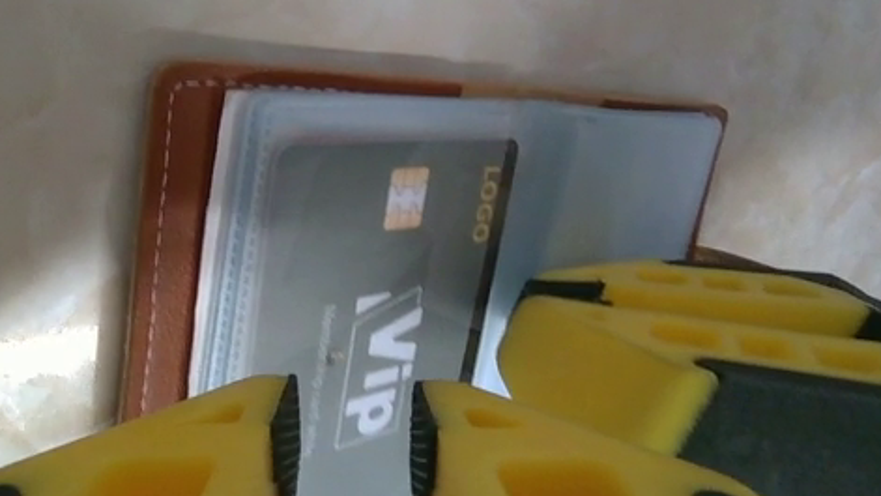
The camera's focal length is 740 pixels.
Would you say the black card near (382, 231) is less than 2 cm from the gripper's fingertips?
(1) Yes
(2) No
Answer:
(2)
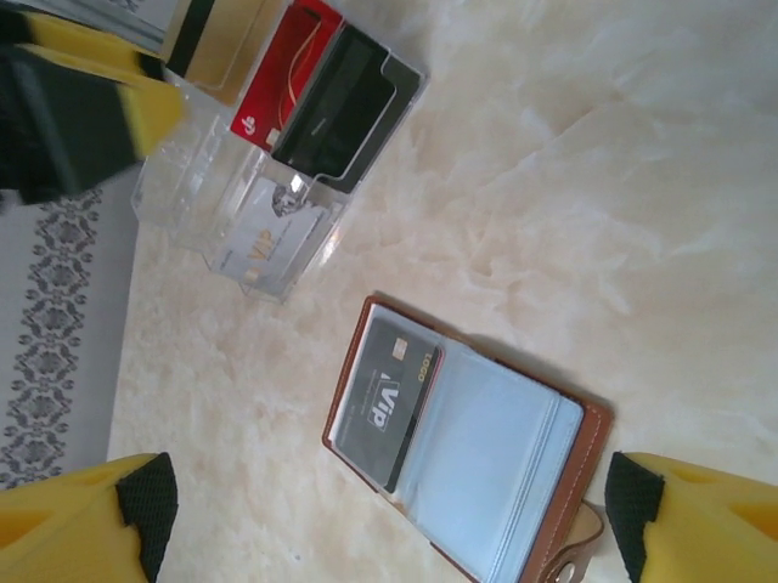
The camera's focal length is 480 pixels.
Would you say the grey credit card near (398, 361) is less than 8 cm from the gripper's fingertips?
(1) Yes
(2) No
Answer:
(2)
